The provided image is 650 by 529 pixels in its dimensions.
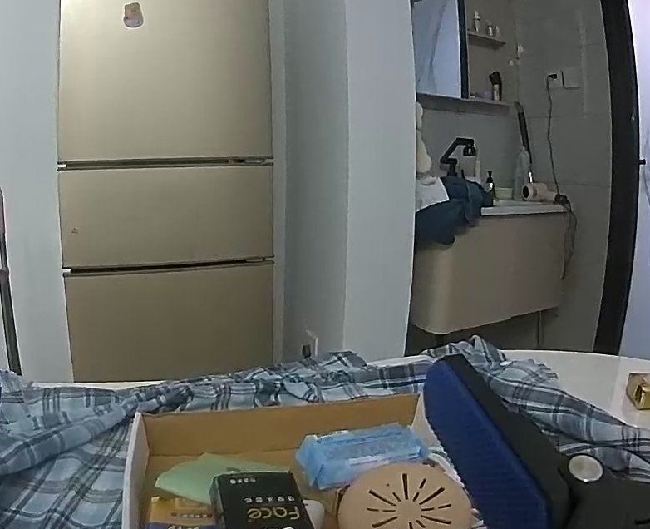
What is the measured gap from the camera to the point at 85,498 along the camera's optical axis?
0.307 metres

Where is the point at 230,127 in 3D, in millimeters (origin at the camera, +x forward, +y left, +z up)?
(1181, 222, 328)

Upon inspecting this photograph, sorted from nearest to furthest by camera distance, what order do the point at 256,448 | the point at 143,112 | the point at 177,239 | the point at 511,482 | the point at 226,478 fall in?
the point at 511,482 → the point at 226,478 → the point at 256,448 → the point at 143,112 → the point at 177,239

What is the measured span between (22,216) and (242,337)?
0.827 m

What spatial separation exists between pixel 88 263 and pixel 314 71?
93.4 cm

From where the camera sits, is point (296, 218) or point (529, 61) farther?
point (529, 61)

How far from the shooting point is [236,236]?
1240mm

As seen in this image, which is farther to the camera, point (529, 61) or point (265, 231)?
point (529, 61)

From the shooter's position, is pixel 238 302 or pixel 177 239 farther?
pixel 238 302

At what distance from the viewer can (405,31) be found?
1.442m

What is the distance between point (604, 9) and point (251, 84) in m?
1.638

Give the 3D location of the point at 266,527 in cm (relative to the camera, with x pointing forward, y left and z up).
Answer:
(24.6, 2.4, -14.1)

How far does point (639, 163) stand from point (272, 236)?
61.44 inches

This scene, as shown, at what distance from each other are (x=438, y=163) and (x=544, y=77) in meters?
0.706

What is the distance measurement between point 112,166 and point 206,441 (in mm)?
874

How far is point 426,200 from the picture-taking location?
159.8cm

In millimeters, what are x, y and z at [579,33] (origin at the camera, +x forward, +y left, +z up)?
(1896, -1183, 949)

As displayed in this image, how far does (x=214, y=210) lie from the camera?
1.203 meters

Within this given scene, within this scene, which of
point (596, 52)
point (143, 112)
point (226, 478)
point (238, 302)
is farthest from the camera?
point (596, 52)

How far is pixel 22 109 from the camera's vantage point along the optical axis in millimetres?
1354

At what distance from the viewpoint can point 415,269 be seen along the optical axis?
5.592 ft

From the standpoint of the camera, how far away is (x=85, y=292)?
43.31 inches

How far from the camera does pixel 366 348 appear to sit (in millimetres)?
1587
